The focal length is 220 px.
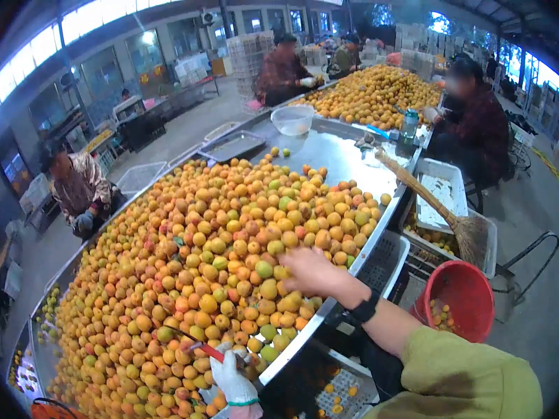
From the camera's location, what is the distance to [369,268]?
3.264 feet

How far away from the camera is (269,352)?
42.5 cm

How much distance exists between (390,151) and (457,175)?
396mm

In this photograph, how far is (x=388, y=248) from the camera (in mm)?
822

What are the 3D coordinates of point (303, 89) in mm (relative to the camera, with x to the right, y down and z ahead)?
(203, -1035, 1634)

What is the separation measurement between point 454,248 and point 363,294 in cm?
75.3

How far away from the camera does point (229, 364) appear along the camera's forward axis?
31.4 cm

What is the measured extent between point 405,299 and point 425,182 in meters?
0.591

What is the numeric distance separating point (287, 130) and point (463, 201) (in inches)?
38.21

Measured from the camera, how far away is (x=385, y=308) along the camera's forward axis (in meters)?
0.301

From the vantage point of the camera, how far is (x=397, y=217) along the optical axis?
0.835m

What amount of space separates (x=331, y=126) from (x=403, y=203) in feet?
1.893

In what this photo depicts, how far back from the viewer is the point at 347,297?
0.317 meters

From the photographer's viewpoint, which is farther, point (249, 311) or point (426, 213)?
point (426, 213)

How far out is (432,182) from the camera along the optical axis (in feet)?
2.890

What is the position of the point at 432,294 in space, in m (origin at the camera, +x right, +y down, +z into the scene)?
(1.144, 0.636, 1.205)

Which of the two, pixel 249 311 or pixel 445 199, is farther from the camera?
pixel 445 199

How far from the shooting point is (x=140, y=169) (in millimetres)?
1674

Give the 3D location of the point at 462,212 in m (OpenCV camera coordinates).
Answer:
(0.826, 0.009, 0.707)

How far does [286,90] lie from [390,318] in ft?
5.898
